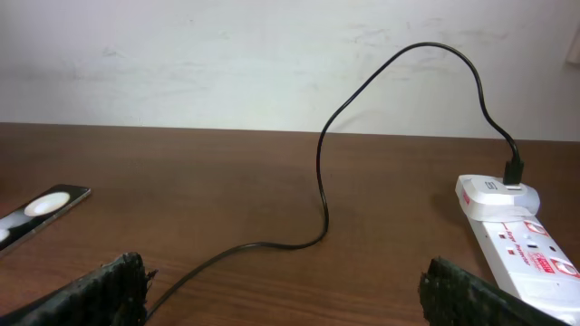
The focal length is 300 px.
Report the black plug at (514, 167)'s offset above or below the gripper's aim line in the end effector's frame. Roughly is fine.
6 centimetres down

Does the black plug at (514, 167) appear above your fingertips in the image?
yes

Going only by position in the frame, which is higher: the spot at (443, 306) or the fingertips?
the fingertips

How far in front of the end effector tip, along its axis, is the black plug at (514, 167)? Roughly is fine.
21 centimetres

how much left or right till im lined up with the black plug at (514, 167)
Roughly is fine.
24 centimetres right

